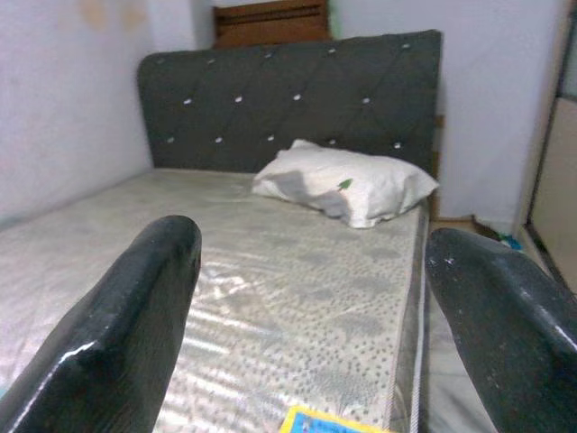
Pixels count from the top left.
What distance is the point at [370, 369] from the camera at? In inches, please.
24.1 inches.
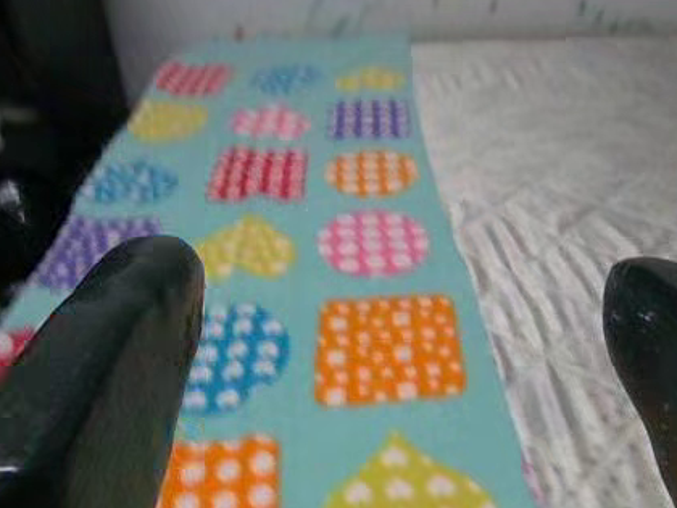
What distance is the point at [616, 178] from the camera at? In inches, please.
32.7 inches.
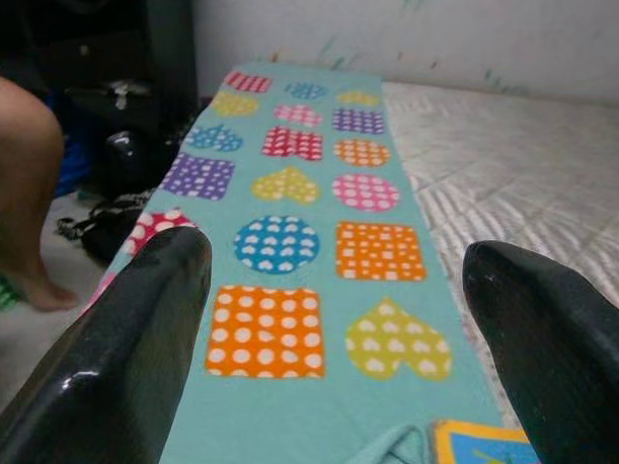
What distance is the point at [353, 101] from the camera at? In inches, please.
44.3 inches.
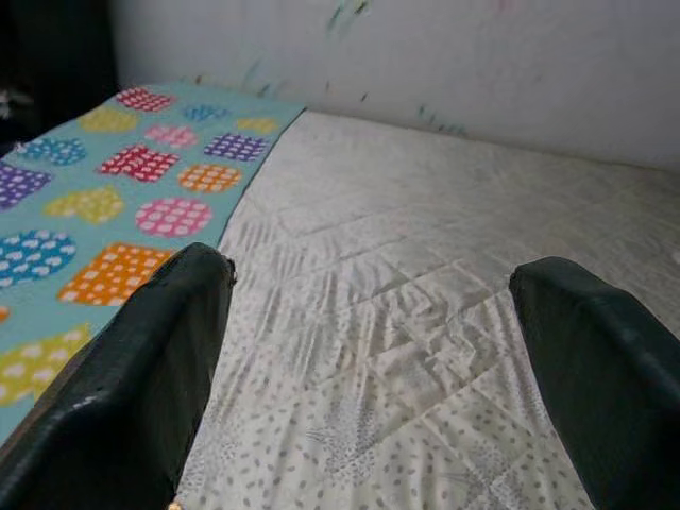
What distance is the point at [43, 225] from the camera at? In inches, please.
26.7 inches.
